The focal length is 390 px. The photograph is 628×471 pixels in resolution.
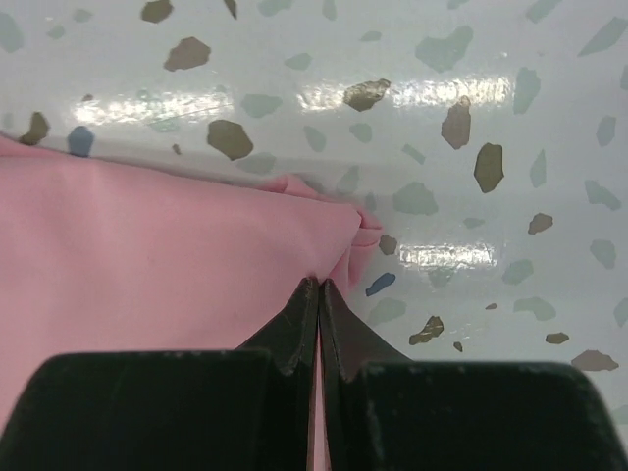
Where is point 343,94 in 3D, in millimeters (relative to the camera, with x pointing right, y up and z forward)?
(9, 61, 160)

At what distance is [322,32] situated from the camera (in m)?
0.154

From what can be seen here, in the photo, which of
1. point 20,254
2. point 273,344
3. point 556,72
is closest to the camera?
point 273,344

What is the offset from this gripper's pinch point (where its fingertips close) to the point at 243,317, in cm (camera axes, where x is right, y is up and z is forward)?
(-3.4, -1.7, 2.6)

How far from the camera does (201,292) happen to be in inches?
6.79

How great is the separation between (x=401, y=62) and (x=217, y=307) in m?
0.131

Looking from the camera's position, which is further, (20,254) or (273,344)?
(20,254)

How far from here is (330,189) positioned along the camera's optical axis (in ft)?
0.563

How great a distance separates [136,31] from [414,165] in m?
0.130

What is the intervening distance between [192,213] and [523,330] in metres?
0.160

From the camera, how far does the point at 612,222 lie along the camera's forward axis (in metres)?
0.164

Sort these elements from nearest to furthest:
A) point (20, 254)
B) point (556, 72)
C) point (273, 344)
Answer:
point (273, 344), point (556, 72), point (20, 254)

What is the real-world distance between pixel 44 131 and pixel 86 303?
8.2 cm

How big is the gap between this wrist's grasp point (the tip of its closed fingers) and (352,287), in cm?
3.5

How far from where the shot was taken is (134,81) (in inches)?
6.53

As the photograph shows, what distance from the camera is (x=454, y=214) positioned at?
17.0 centimetres

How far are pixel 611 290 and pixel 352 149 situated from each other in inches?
5.24

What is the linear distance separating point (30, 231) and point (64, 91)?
64 mm

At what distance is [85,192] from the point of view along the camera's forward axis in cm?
16.4

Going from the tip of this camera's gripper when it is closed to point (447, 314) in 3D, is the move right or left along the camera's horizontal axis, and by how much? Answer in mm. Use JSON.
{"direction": "right", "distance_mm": 61}

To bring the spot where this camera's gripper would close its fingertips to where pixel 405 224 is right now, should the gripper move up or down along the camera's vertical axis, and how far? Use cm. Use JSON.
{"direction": "up", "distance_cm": 2.6}

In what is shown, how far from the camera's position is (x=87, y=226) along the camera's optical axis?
0.552 ft

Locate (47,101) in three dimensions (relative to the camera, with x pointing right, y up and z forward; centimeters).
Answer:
(-12.4, 6.3, 17.2)

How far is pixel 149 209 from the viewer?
6.35 inches

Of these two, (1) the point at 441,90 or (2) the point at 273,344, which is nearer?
(2) the point at 273,344

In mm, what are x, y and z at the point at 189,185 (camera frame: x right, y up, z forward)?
(-55, 23, 160)

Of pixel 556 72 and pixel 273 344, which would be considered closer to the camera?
pixel 273 344
